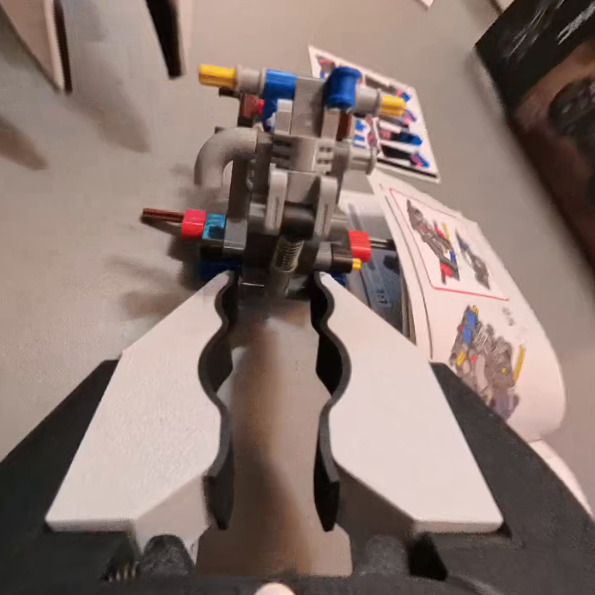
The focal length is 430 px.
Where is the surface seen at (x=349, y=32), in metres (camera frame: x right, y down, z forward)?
(0.033, -0.175, 0.293)

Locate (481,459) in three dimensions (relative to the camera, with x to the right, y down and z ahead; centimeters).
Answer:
(3.1, 2.8, 7.3)

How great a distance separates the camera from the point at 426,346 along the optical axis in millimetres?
171

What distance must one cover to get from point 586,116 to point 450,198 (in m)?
0.127

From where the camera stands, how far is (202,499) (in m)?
0.068

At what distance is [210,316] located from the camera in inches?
4.18

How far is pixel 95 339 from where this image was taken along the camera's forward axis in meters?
0.137

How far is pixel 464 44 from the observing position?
0.374 meters

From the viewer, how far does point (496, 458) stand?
73 millimetres

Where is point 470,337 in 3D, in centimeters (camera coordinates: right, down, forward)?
(7.3, 1.8, 18.6)

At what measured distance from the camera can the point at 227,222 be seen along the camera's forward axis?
0.146m

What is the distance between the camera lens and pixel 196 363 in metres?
0.091

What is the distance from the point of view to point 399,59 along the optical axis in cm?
31.1

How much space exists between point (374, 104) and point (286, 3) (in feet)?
0.667
